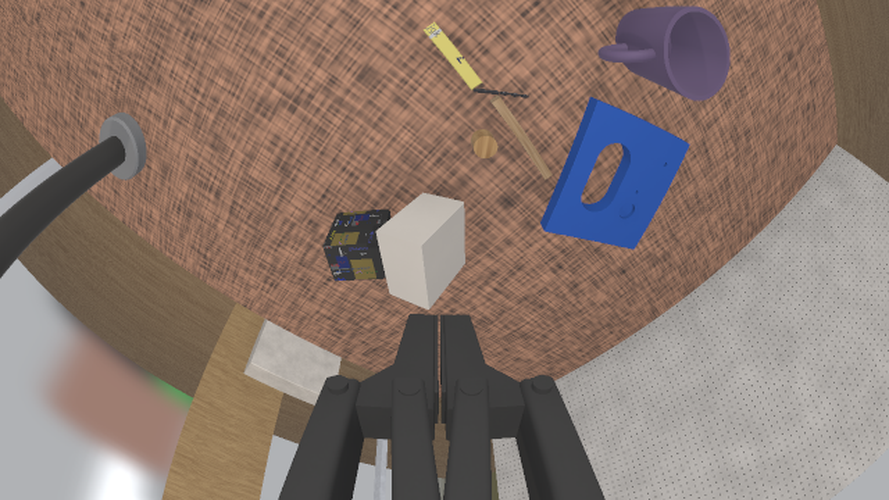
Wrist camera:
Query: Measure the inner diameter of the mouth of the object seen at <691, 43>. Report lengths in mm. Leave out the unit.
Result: 72
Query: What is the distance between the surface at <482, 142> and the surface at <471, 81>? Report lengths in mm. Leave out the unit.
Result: 59
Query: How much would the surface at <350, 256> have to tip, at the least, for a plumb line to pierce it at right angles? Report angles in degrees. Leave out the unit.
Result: 0
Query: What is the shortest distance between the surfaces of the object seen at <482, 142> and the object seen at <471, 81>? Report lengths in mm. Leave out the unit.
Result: 45
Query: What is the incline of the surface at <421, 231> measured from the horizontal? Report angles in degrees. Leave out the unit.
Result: 90
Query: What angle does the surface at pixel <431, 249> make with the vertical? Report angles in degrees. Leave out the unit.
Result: 31
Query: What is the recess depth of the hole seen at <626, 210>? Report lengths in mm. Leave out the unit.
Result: 5
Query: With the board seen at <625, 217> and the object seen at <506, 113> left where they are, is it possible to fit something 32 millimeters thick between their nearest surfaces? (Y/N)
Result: N.
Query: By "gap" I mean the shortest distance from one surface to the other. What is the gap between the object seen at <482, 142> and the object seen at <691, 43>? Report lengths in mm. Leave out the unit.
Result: 122
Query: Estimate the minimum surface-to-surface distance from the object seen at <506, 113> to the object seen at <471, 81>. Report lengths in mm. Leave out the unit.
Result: 23
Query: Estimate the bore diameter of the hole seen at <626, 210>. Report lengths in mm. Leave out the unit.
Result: 22
